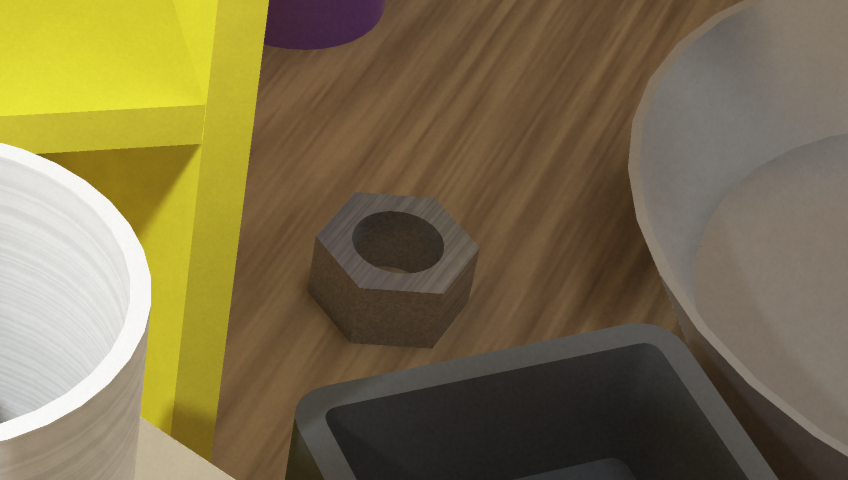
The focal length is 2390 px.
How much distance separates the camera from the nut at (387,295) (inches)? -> 24.7
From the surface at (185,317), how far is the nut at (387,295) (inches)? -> 5.5
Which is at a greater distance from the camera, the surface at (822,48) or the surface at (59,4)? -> surface at (822,48)
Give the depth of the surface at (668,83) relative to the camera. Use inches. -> 26.5
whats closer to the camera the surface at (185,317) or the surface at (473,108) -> surface at (185,317)
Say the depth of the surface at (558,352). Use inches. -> 22.9
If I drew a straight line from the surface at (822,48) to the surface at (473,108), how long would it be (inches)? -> 4.2
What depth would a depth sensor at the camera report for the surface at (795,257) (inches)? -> 27.0
